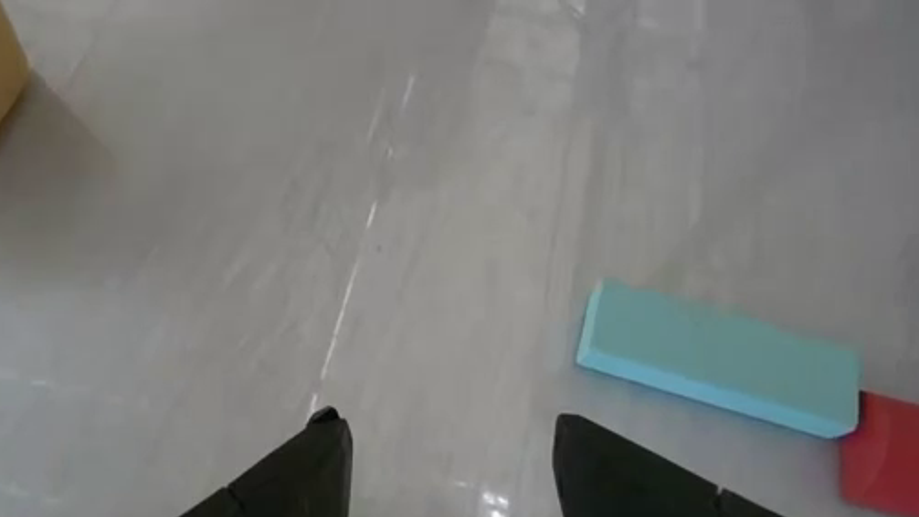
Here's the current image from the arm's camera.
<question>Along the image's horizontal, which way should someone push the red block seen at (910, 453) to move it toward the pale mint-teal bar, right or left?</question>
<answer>Left.</answer>
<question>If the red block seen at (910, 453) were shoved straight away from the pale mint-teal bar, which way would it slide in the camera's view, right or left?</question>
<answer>Right.</answer>
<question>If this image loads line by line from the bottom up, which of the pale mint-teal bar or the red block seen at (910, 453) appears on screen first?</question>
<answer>The red block.</answer>
